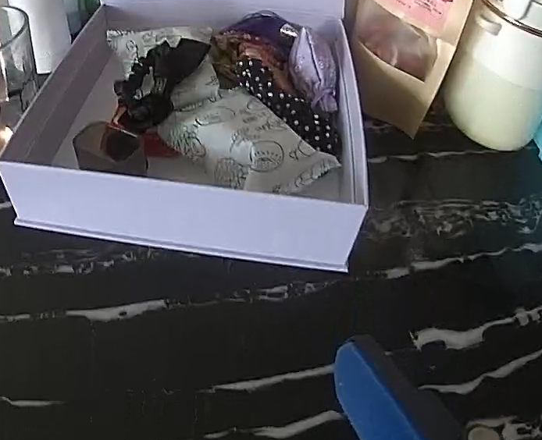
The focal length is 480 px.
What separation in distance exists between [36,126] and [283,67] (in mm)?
207

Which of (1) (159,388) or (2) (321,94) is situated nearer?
(1) (159,388)

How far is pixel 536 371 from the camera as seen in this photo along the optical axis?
0.269 metres

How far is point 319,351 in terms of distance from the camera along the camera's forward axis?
0.267 m

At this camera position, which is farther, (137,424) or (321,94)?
(321,94)

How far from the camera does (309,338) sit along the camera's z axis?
27.1 cm

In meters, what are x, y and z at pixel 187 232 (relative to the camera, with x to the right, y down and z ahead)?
(-0.050, 0.008, 0.287)

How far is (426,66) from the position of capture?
350mm

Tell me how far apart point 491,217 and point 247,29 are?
0.259 metres

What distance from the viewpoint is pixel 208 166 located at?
316 millimetres

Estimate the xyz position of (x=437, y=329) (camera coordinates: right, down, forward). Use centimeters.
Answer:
(10.7, 6.7, 28.3)

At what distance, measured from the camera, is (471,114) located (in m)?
0.375

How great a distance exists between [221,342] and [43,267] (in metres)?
0.122

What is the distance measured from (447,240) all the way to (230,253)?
156mm

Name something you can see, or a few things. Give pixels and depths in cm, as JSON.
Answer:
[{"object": "lilac box", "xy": [189, 228], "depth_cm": 28.3}, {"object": "patterned pouch", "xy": [244, 146], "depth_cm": 29.6}]

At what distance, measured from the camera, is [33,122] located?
29.0 centimetres

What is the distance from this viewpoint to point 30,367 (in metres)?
0.235

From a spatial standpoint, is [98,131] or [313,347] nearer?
[313,347]
